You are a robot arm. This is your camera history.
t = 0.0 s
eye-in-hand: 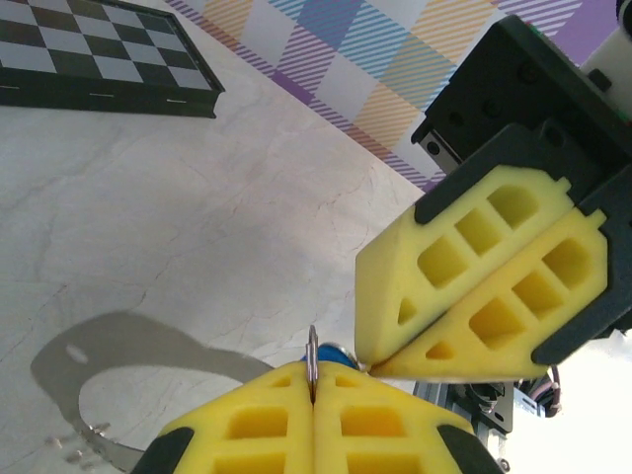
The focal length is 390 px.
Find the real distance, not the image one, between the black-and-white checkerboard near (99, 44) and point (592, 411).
71 cm
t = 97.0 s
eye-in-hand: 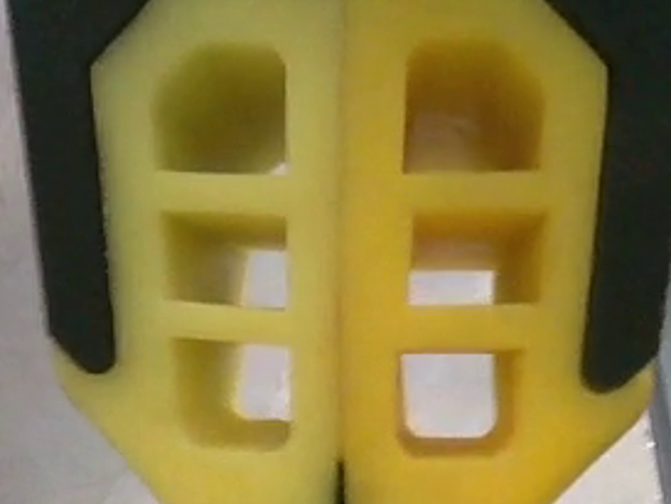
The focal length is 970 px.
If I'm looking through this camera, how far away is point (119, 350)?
8 cm
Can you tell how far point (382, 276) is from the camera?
8 cm
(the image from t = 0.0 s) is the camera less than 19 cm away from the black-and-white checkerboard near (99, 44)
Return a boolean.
False
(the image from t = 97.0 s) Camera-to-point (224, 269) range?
9 cm
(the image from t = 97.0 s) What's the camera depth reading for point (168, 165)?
8 cm
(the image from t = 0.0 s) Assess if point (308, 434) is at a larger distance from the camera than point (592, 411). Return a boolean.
False
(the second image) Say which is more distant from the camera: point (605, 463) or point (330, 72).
Point (605, 463)
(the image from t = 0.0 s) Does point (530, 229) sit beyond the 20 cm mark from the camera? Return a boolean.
False
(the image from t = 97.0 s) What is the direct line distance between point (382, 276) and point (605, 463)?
25 cm
